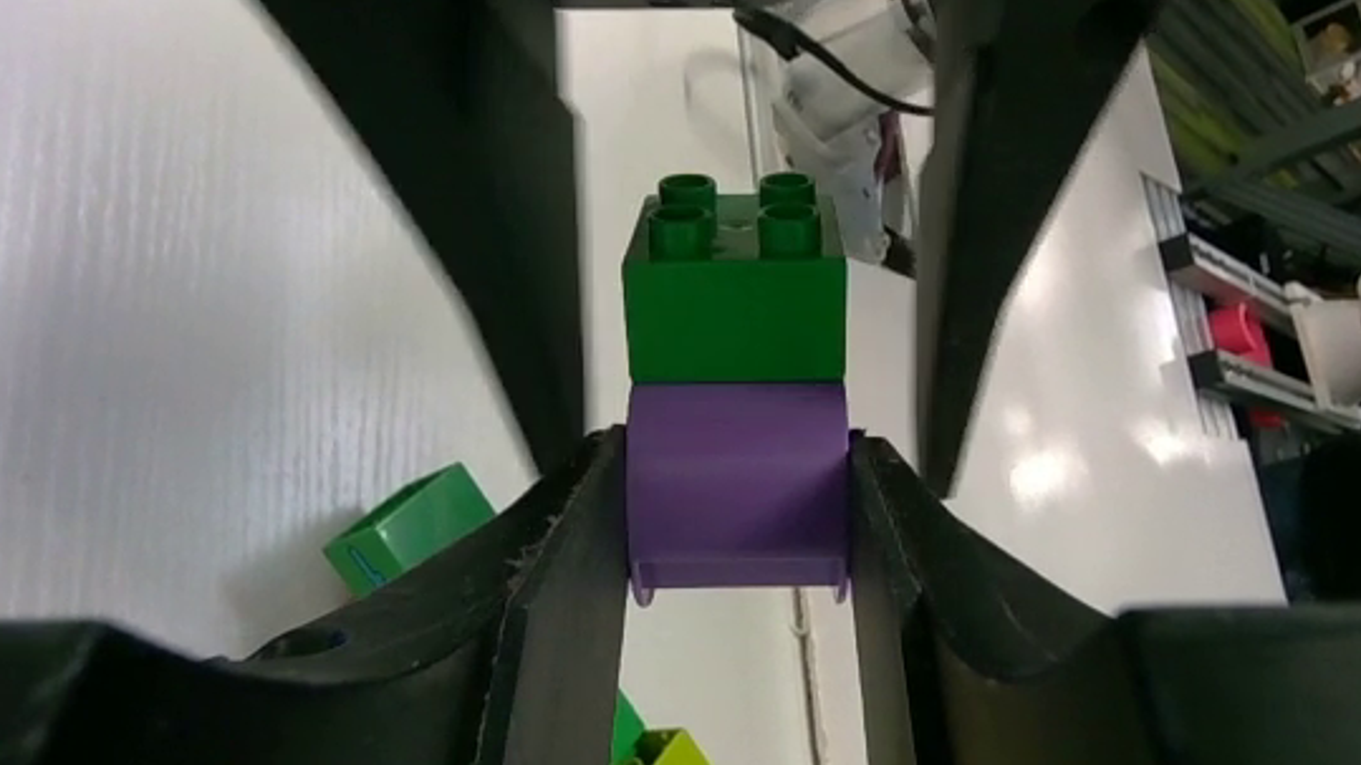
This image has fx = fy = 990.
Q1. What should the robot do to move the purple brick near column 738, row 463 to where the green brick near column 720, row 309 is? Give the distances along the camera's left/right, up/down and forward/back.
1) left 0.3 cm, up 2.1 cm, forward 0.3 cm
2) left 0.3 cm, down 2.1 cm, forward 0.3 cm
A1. 1

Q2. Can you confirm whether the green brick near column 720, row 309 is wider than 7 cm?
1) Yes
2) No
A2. 2

